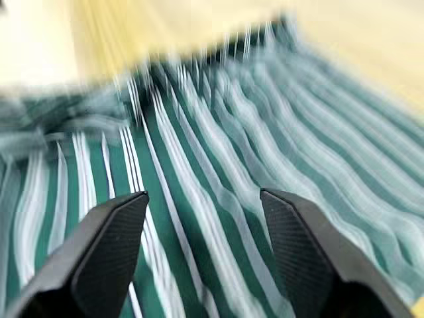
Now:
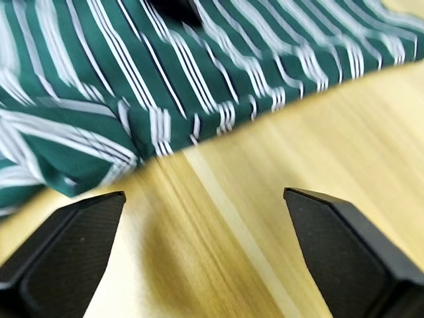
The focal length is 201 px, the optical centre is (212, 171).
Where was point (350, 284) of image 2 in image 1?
on the gripper
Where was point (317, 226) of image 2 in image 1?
on the gripper
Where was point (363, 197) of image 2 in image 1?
out of view
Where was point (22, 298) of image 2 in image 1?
on the gripper
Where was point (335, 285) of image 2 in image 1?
on the gripper
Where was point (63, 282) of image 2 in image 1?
on the gripper
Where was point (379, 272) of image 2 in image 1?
on the gripper
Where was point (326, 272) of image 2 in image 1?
on the gripper
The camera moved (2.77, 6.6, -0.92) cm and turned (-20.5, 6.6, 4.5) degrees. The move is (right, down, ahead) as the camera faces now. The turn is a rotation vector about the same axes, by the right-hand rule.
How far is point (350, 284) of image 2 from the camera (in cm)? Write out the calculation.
In image 1: it moves with the camera, so can't triangulate
Depth ≈ 5.8 cm
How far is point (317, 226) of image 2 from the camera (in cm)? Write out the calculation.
In image 1: it moves with the camera, so can't triangulate
Depth ≈ 7.4 cm
